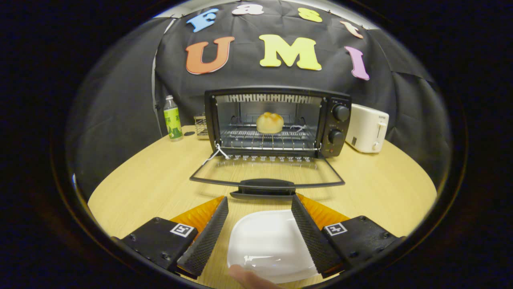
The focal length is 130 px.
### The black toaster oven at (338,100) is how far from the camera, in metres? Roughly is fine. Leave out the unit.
0.23

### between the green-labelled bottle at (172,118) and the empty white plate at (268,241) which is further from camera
green-labelled bottle

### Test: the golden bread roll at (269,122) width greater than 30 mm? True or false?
true

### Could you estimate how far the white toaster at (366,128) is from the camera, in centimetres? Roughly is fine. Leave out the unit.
30

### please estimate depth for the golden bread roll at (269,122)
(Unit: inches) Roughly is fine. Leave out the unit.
11

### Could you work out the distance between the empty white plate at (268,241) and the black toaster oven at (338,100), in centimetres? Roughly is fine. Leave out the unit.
32

